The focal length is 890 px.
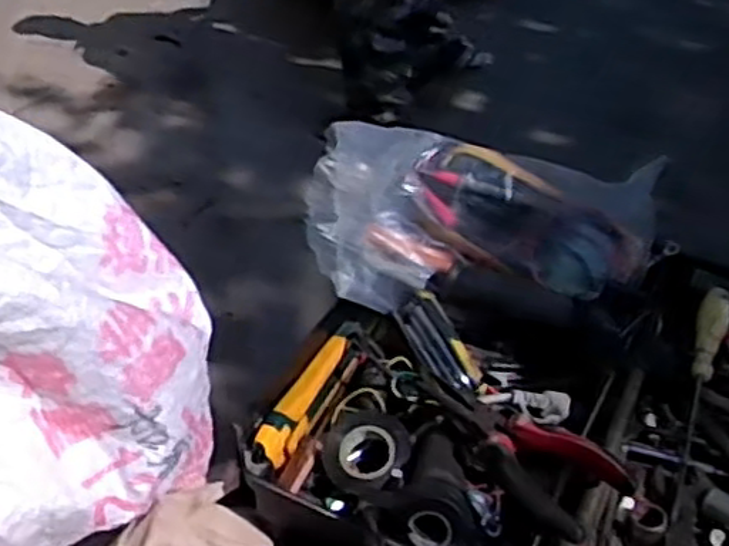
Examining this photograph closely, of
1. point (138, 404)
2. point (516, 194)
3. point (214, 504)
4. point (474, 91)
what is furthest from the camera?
point (474, 91)

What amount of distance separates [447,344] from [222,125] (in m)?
1.911

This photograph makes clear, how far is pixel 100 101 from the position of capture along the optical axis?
2442mm

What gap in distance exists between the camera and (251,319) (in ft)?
5.682

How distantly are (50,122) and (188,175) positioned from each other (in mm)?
444

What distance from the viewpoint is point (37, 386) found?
51.0 centimetres

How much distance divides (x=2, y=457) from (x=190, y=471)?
0.431 feet

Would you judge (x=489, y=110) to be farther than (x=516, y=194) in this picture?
Yes

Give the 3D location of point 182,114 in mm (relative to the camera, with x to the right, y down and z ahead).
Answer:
(-509, -445, 2477)

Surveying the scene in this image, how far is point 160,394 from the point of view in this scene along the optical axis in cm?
53.7

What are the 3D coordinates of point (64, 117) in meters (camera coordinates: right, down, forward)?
(-0.813, -0.423, 2.384)

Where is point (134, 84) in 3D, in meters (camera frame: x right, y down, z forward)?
(-0.668, -0.548, 2.560)

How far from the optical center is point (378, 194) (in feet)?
2.380

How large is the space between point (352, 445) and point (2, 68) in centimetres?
230.3

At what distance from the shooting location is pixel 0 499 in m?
0.485

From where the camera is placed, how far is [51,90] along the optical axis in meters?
2.442

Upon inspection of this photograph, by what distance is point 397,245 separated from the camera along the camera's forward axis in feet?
2.349

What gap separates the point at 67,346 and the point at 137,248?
9.5cm

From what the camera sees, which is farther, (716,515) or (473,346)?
(473,346)

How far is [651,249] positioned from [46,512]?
1.599ft

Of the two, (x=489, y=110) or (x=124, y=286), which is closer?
(x=124, y=286)

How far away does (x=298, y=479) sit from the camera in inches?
23.28

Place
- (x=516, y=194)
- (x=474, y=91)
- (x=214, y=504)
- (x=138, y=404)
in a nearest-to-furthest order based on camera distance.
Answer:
(x=138, y=404)
(x=214, y=504)
(x=516, y=194)
(x=474, y=91)
